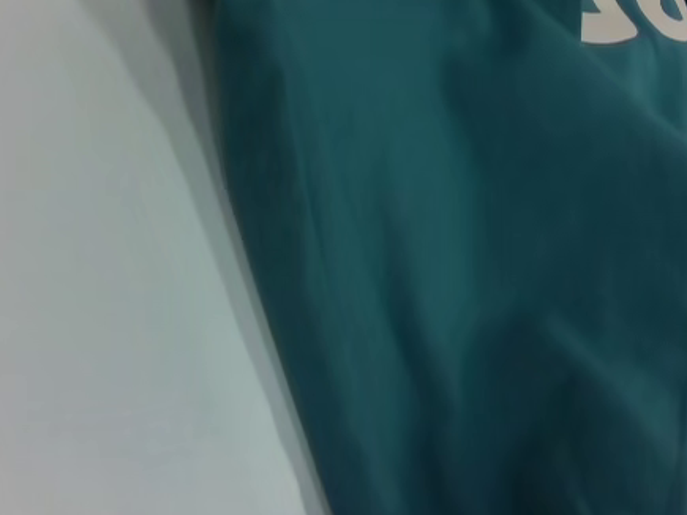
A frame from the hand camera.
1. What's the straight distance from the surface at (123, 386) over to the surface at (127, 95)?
6.1 centimeters
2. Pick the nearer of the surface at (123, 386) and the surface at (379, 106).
the surface at (123, 386)
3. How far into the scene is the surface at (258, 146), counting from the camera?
21.3 centimeters
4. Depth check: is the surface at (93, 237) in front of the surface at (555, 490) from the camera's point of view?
yes
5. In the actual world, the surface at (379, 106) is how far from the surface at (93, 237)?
8.7 centimeters
